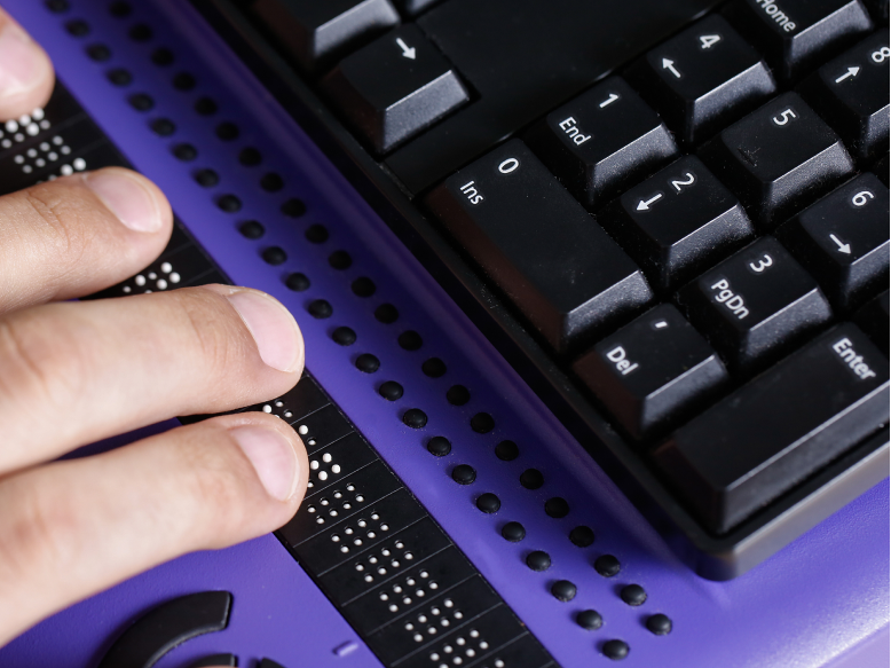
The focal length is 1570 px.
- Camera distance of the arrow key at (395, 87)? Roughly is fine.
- 0.26 m
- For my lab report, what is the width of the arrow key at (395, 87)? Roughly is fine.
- 0.02 m
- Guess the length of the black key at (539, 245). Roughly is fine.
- 0.03 m
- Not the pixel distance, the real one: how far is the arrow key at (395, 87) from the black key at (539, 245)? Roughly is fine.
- 0.04 m
